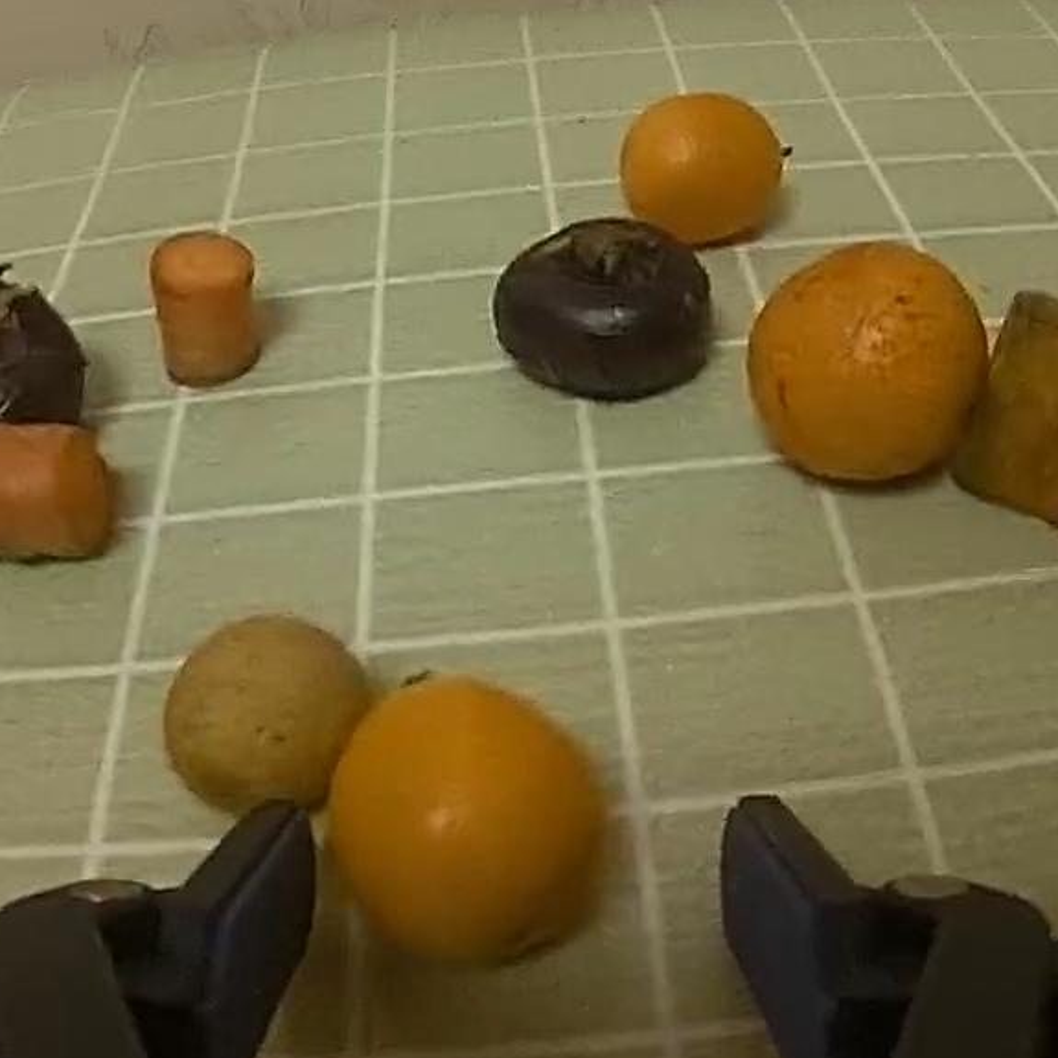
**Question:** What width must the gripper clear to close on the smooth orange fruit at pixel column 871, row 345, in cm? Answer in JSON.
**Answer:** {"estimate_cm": 3.7}

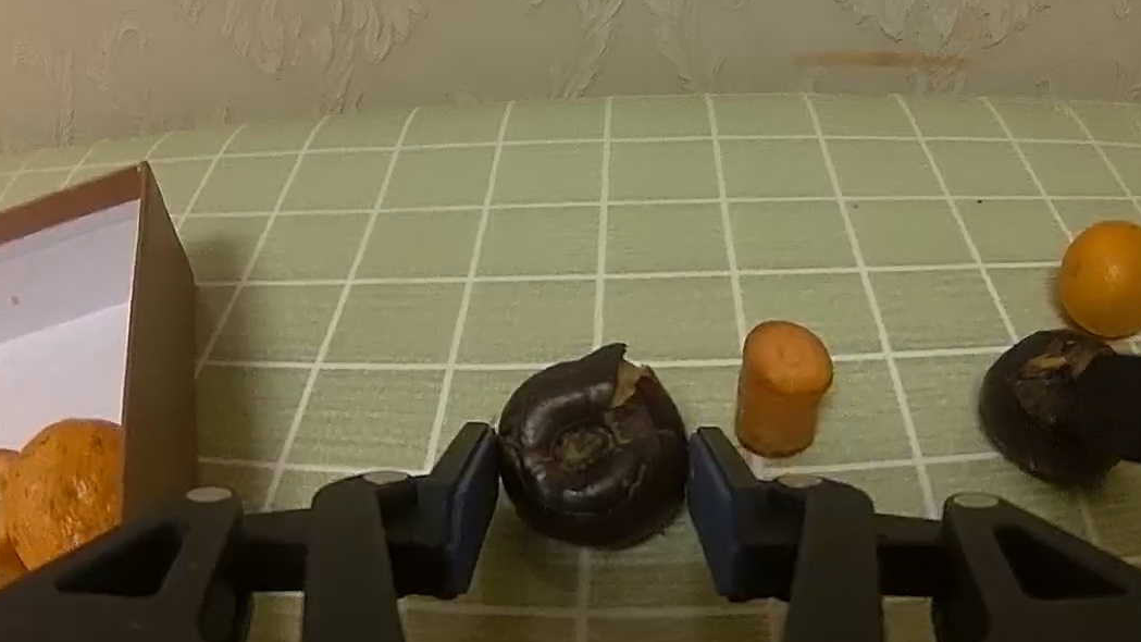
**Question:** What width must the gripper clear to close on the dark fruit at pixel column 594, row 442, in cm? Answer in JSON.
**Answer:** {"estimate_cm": 3.5}

